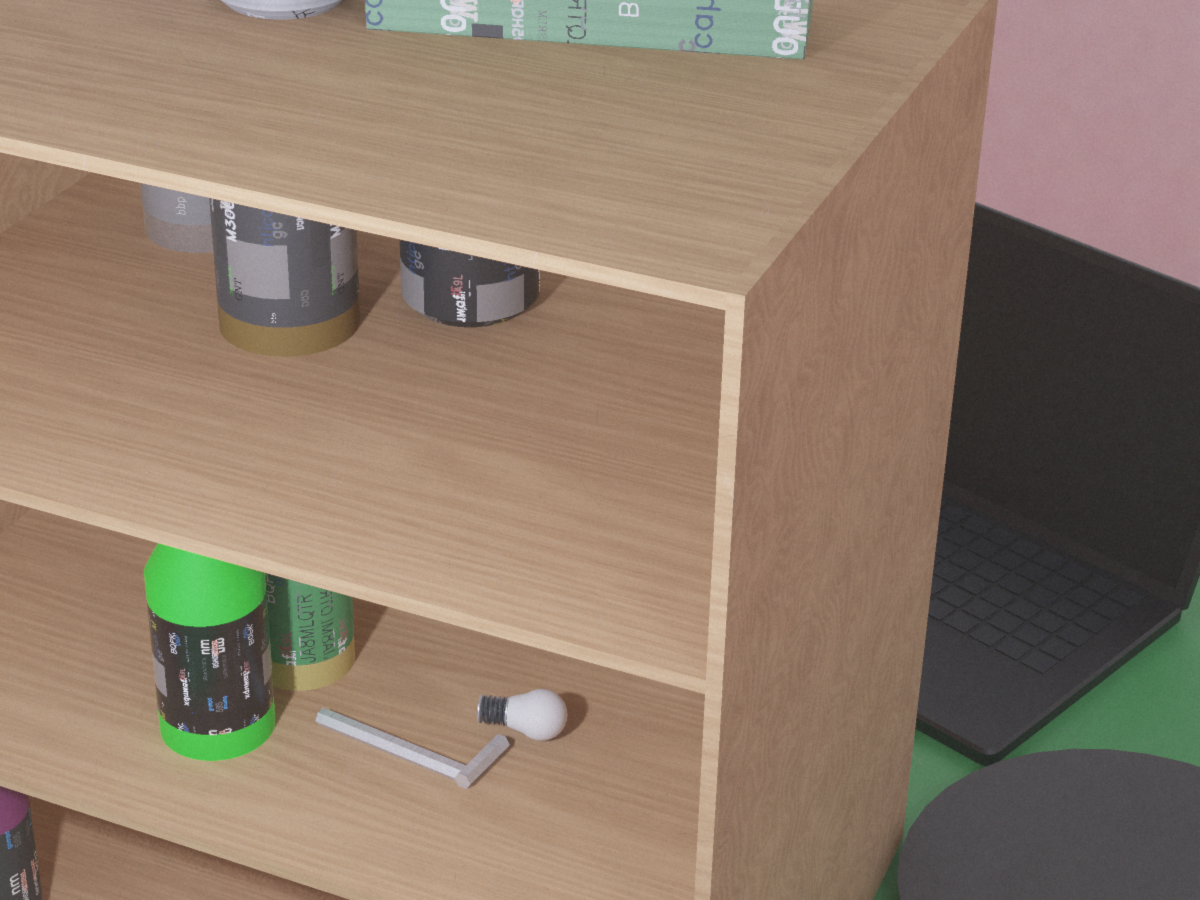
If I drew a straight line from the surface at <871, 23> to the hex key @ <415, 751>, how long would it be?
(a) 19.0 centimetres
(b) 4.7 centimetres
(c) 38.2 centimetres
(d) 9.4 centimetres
c
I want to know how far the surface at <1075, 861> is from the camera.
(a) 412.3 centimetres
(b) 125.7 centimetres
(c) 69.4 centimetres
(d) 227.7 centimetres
b
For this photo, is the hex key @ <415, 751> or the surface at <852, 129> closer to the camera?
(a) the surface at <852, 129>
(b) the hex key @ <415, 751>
a
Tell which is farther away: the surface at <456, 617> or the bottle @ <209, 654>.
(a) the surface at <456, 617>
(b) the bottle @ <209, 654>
b
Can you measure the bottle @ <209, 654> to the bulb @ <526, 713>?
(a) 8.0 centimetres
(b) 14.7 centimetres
b
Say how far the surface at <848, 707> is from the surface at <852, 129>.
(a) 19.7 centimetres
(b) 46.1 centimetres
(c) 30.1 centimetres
c
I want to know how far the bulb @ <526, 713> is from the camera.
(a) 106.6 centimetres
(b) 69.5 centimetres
a
